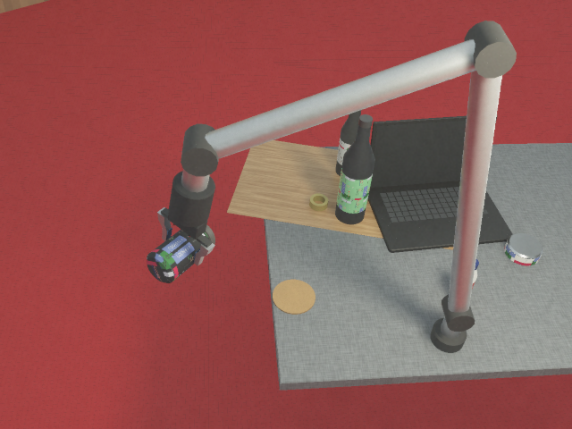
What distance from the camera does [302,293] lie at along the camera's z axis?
1382mm

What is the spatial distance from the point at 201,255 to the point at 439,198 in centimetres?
80.7

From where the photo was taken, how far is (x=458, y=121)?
5.109 ft

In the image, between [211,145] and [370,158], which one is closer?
[211,145]

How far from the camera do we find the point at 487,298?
1405 millimetres

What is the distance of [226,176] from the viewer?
2.915 meters

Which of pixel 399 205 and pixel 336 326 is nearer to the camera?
pixel 336 326

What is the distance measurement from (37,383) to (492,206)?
5.222 feet

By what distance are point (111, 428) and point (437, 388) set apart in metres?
1.119

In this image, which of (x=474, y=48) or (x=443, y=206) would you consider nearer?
(x=474, y=48)

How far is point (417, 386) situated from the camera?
7.067 feet

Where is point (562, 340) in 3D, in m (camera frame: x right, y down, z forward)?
(0.604, 0.274, 1.331)

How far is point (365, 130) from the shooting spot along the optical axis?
1.378 metres

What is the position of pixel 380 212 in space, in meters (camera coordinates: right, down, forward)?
(0.244, -0.006, 1.576)

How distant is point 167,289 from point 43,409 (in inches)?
24.52

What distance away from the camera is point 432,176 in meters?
1.645

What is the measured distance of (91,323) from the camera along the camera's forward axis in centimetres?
227.3
